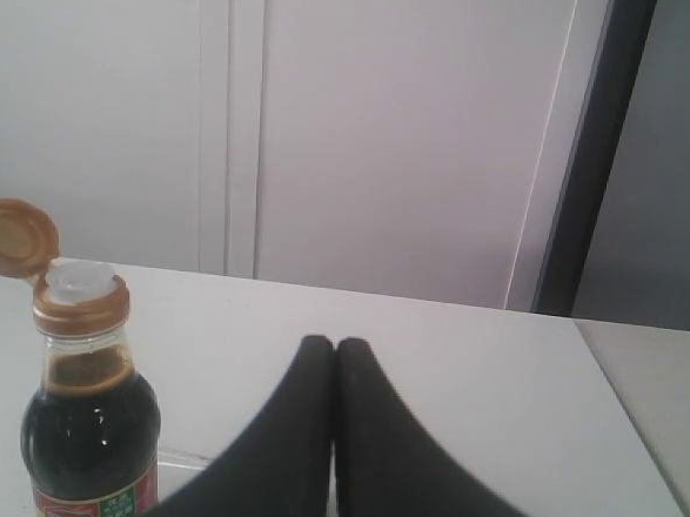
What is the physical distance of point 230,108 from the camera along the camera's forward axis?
3.578ft

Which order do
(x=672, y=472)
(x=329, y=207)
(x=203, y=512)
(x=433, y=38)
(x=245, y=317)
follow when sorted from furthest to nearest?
1. (x=329, y=207)
2. (x=433, y=38)
3. (x=245, y=317)
4. (x=672, y=472)
5. (x=203, y=512)

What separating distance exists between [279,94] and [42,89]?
0.466 m

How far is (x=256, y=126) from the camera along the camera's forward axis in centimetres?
109.8

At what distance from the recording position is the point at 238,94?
107.8cm

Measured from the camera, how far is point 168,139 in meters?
1.128

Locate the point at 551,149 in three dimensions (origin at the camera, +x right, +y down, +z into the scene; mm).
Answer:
(372, -196, 1046)

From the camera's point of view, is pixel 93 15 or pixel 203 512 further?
pixel 93 15

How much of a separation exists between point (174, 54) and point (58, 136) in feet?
0.995

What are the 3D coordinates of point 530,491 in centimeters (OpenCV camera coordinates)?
(15.0, 18.8, 48.8)

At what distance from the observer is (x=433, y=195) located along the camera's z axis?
3.615 ft

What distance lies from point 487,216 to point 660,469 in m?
0.634

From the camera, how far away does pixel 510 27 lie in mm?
972

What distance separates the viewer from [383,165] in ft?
3.586

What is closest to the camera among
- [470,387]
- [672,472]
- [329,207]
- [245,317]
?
[672,472]

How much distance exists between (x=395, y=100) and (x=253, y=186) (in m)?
0.328

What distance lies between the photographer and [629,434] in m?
0.562

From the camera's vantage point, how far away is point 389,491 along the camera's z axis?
68 mm

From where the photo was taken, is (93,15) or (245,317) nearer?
(245,317)

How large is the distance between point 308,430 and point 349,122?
40.37 inches

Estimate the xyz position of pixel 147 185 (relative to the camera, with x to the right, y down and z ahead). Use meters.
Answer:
(-0.403, -0.150, 1.172)

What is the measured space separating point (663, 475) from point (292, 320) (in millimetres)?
401

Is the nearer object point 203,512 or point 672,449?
point 203,512
